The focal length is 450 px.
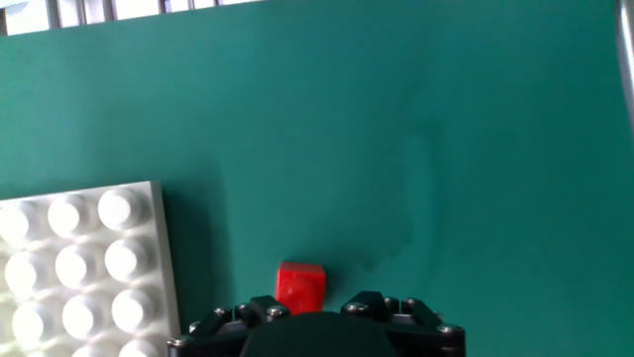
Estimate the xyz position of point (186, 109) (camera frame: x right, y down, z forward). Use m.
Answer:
(-0.094, -0.053, 0.315)

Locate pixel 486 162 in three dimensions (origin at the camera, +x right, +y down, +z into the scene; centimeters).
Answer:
(12.0, -1.6, 32.5)

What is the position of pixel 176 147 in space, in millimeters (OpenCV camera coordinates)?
(-101, -26, 315)

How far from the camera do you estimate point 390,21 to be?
31.8 cm

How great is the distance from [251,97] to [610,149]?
10.34 inches

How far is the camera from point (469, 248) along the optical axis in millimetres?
327

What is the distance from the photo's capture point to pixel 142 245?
30.1 cm

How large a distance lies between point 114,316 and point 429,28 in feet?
0.954

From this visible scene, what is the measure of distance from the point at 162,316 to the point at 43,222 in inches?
4.00

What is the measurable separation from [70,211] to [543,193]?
327 mm

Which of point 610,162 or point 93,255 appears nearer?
point 93,255

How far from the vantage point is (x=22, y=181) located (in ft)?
1.023

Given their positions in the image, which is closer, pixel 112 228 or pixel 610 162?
pixel 112 228

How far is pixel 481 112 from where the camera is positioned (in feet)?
1.057

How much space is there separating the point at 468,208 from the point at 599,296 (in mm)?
116

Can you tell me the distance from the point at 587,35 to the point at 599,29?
0.010 metres

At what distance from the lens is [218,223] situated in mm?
321

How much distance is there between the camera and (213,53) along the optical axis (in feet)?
1.034

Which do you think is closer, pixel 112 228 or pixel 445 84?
pixel 112 228

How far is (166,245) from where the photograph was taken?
31.5 centimetres

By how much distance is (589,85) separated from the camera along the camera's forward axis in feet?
1.063
